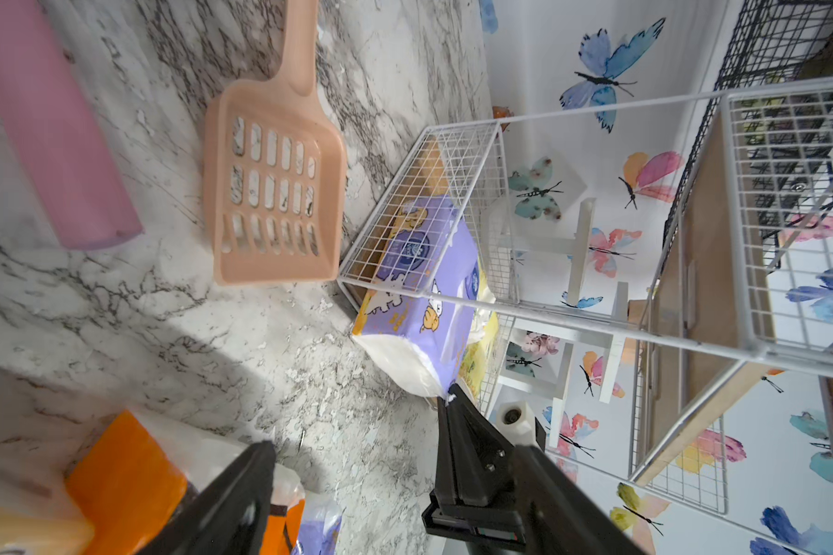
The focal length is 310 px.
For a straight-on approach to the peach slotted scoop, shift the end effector seven centimetres left and seven centimetres up.
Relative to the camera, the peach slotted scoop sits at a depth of nineteen centimetres.
